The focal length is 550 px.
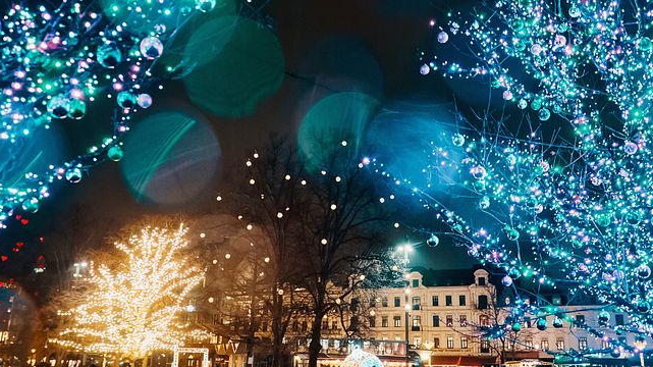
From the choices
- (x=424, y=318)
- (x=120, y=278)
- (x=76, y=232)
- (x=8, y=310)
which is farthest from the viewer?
(x=424, y=318)

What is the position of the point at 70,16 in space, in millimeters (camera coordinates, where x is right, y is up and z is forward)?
(-3580, 2332, 7911)

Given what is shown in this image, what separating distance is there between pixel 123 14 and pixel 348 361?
724 inches

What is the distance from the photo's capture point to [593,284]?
37.0ft

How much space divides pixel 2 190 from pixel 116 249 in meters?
24.1

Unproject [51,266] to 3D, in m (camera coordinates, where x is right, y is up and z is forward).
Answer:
(-21.18, -6.41, 43.35)

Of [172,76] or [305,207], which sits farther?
[305,207]

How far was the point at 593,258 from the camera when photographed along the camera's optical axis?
11152mm

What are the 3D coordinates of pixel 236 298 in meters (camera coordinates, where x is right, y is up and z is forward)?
(-5.04, -6.47, 31.37)

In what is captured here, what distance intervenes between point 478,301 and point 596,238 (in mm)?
60489

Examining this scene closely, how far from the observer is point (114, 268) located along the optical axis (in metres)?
33.2

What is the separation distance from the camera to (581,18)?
879cm

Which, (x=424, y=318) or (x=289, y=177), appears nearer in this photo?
(x=289, y=177)

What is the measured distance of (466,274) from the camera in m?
71.5

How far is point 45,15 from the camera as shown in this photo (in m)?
7.45

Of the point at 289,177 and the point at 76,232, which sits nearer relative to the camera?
the point at 289,177

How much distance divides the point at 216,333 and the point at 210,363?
86.3 ft

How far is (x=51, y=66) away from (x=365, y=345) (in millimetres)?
39559

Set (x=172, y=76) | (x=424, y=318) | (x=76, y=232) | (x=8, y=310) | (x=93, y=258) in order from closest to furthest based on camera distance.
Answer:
1. (x=172, y=76)
2. (x=93, y=258)
3. (x=76, y=232)
4. (x=8, y=310)
5. (x=424, y=318)

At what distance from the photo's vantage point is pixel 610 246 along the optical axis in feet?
34.4

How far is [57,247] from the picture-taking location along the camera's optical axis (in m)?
41.7

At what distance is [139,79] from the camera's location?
28.5ft

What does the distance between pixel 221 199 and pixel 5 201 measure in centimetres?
2026
